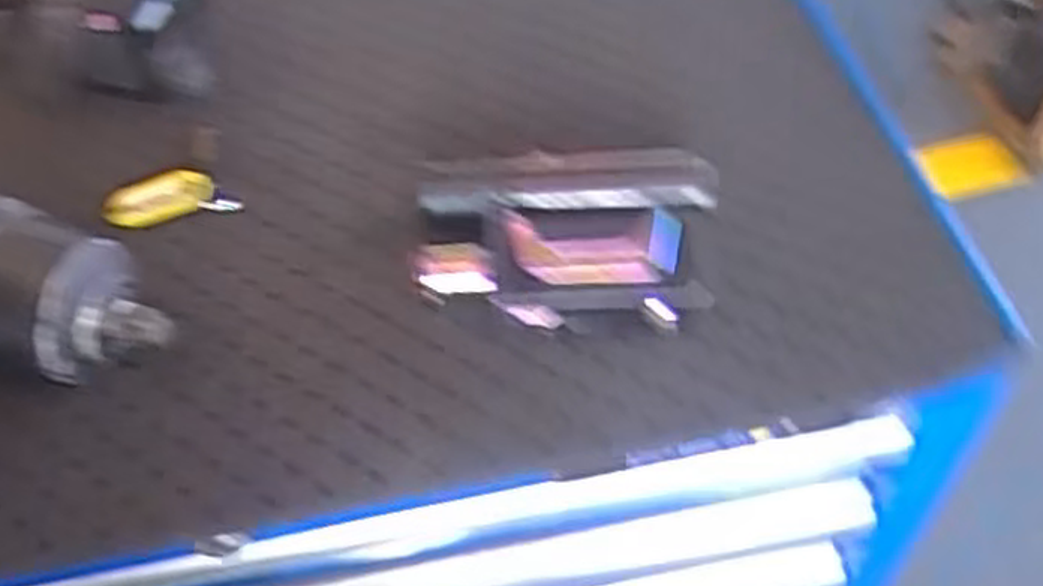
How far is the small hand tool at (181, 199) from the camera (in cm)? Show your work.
Edges: (107, 224), (242, 200)
Actual size parallel to the image plane ≈ 6.7 cm
Size in pixels = sqrt((242 - 107)^2 + (224 - 200)^2) = 137 px
Focal length ≈ 1080 px
Distance = focal length * actual size / size in pixels = 1080 * 6.7 / 137 = 52.8 cm
